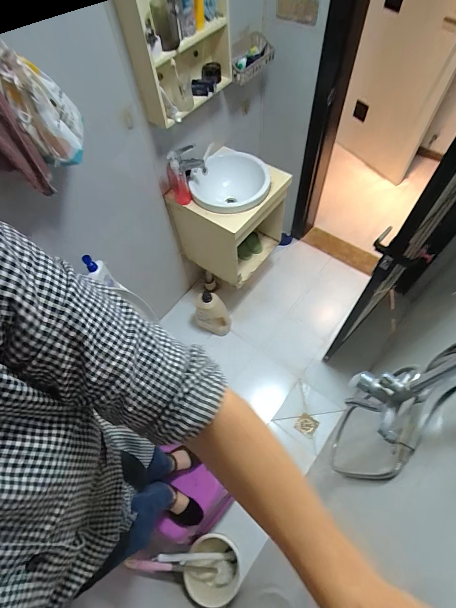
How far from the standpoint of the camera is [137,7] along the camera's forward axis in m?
0.765

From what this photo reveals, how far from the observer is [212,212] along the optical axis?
1302mm

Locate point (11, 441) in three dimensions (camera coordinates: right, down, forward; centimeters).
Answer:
(-13.5, 8.6, 18.7)

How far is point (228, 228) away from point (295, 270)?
97.8 centimetres

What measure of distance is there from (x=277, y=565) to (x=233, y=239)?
4.468 feet

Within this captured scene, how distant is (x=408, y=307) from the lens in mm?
1922

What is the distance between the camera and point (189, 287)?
76.19 inches

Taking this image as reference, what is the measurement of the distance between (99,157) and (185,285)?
2.697ft

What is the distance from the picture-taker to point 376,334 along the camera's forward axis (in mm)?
2058

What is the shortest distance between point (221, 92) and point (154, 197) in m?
0.488

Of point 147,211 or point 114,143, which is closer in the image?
point 114,143

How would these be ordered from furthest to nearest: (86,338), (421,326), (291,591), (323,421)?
1. (421,326)
2. (323,421)
3. (291,591)
4. (86,338)

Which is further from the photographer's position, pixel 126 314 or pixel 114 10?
pixel 114 10

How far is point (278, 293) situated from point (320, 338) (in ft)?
1.367

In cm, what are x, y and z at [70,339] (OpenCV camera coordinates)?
(-10.2, 2.3, 19.6)

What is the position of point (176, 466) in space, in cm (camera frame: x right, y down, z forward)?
(-18.4, 58.8, 107.3)

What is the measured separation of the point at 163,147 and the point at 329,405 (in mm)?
1460

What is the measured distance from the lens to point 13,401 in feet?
0.582

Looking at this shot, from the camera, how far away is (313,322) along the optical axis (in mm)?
1927

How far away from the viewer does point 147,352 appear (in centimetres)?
23.4

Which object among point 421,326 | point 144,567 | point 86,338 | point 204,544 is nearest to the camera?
point 86,338

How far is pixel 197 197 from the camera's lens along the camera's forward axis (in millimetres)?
1339
